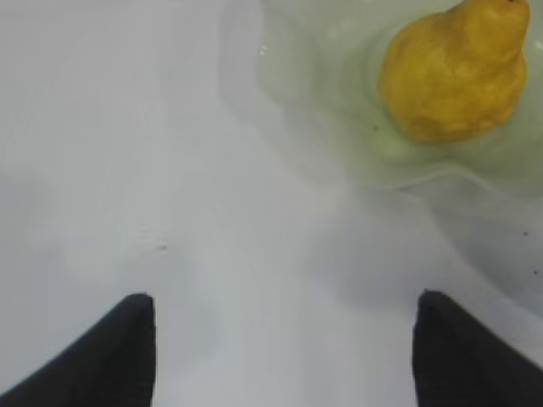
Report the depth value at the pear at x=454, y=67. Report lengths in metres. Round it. About 0.27 metres
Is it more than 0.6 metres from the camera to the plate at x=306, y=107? No
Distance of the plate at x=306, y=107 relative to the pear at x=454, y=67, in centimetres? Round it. About 8 centimetres
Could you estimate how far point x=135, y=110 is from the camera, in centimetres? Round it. About 35 centimetres
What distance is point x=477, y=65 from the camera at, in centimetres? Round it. About 26 centimetres
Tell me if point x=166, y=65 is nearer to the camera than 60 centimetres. Yes
